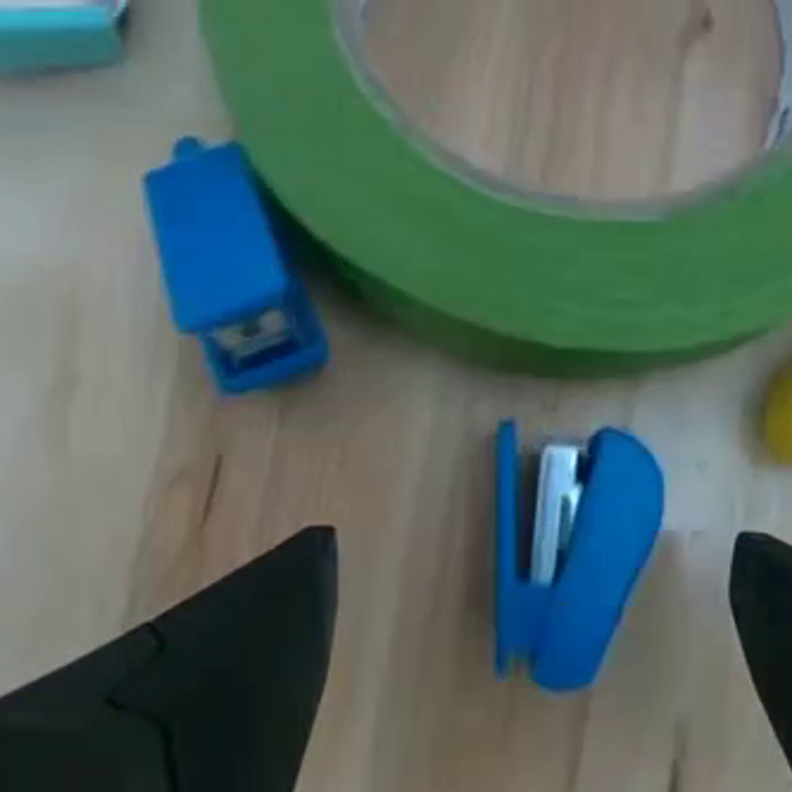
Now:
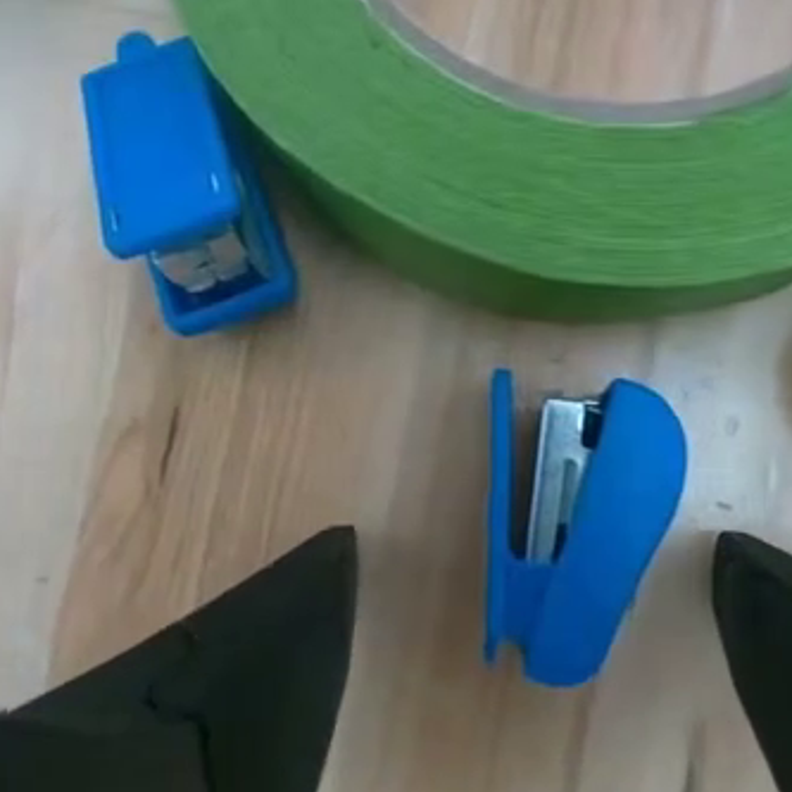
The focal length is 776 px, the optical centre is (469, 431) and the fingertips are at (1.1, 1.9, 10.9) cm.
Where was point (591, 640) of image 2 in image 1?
[589, 651]
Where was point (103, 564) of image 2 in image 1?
[156, 592]
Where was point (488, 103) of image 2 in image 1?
[489, 199]
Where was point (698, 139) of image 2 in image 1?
[666, 228]
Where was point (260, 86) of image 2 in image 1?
[299, 185]
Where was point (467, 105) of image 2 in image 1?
[472, 201]
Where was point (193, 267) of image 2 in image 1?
[240, 337]
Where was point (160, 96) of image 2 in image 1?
[214, 192]
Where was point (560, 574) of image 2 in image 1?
[561, 593]
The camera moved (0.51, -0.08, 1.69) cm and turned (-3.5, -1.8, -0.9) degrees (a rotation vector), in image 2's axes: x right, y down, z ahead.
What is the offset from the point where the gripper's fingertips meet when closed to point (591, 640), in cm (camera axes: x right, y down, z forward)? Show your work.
In image 1: (589, 651)
Lens distortion: small
With the camera's turn undone = (589, 651) rotated by (3.5, 1.8, 0.9) degrees = (609, 604)
Disparity in y = 604 − 640 = -36 px
Pixels from centre = 604 − 431 = 173 px
Depth = (focal length × move down − pixels from centre × move ahead) ÷ disparity = (776 × (-0.08) − 173 × 1.69) ÷ (-36) = (-62.08 − 292.37) ÷ (-36) = -354.45 ÷ (-36) = 9.8 cm
Right of the camera = (x − centre x) × depth ÷ focal length = (591 − 469) × 9.8 ÷ 776 = 1.5 cm
Down from the camera = (y − centre y) × depth ÷ focal length = (640 − 431) × 9.8 ÷ 776 = 2.6 cm
Offset = (right, down, depth) − fingertips = (1.5, 2.6, 9.8) − (1.1, 1.9, 10.9) = (0.4, 0.7, -1.1) cm
Between the fingers? yes
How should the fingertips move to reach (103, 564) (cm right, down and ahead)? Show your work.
In image 1: (156, 592)
Lens distortion: small
With the camera's turn undone = (156, 592) rotated by (3.5, 1.8, 0.9) degrees = (185, 537)
Disparity in x = 185 − 103 = 82 px
Pixels from centre = 185 − 469 = -284 px
Depth = (focal length × move right − pixels from centre × move ahead) ÷ disparity = (776 × 0.51 − (-284) × 1.69) ÷ 82 = (395.76 − (-479.96)) ÷ 82 = 875.72 ÷ 82 = 10.7 cm
Right of the camera = (x − centre x) × depth ÷ focal length = (103 − 469) × 10.7 ÷ 776 = -5.0 cm
Down from the camera = (y − centre y) × depth ÷ focal length = (564 − 431) × 10.7 ÷ 776 = 1.8 cm
Offset = (right, down, depth) − fingertips = (-5.0, 1.8, 10.7) − (1.1, 1.9, 10.9) = (-6.1, -0.1, -0.2) cm
Between the fingers? no
